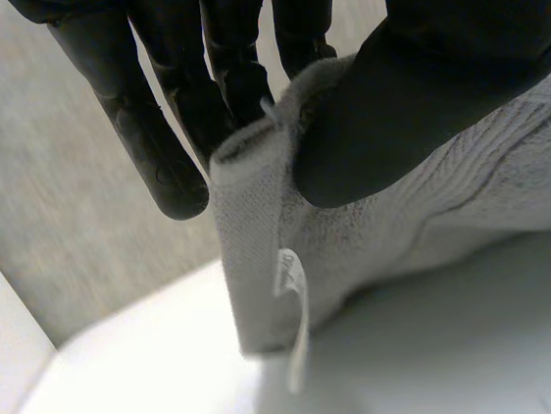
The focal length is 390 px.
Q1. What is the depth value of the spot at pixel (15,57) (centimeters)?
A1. 55.7 centimeters.

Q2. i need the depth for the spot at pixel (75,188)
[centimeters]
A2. 59.9 centimeters.

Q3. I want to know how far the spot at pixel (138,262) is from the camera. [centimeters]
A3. 63.6 centimeters.

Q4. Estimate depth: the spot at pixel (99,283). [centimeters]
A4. 62.7 centimeters.

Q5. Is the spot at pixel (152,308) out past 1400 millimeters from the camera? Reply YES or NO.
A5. NO.

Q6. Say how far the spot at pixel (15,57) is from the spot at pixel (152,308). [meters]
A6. 0.411 meters.

